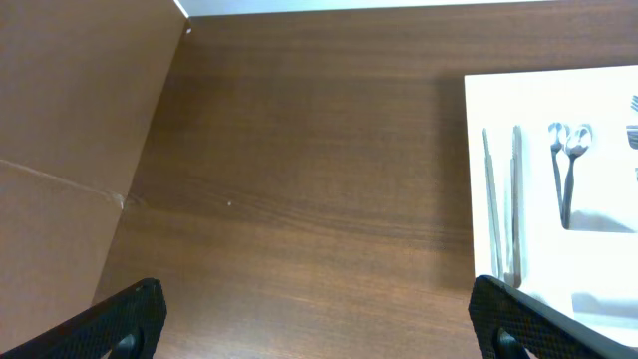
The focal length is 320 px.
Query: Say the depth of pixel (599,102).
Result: I'd estimate 44.2 cm.
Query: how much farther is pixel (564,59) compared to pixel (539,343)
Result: Depth difference is 42.1 cm.
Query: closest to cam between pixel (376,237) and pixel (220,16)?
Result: The nearer one is pixel (376,237).
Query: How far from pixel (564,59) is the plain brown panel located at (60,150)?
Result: Straight line: 77.0 cm.
